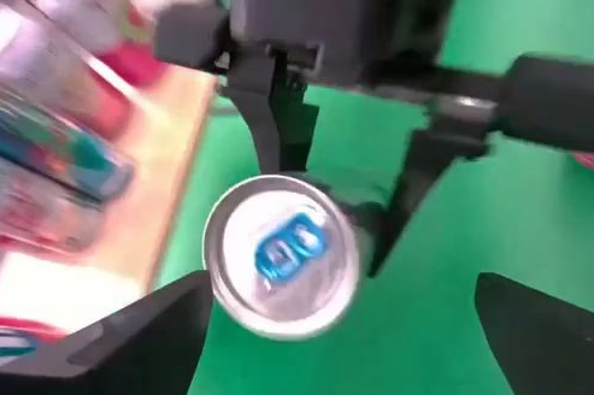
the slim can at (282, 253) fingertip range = 2.8 cm
